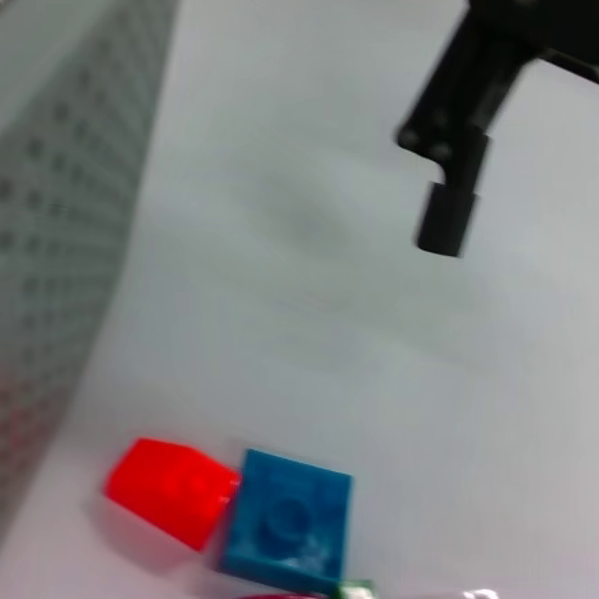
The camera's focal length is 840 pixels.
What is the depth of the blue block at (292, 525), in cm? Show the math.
Actual size ≈ 3.0 cm
Opposite edges: (235, 511), (344, 538)
Size in the image = √((344 − 235)² + (538 − 511)²) = 112 px
Depth = focal length × actual size ÷ size in the image = 840 × 3.0 ÷ 112 = 22.5 cm
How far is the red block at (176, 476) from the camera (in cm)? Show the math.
Actual size ≈ 2.2 cm
Opposite edges: (150, 522), (192, 449)
Size in the image = √((192 − 150)² + (522 − 449)²) = 84 px
Depth = focal length × actual size ÷ size in the image = 840 × 2.2 ÷ 84 = 22.0 cm
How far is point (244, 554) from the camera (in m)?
0.22
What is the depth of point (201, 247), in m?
0.30
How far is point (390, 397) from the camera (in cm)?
27.4
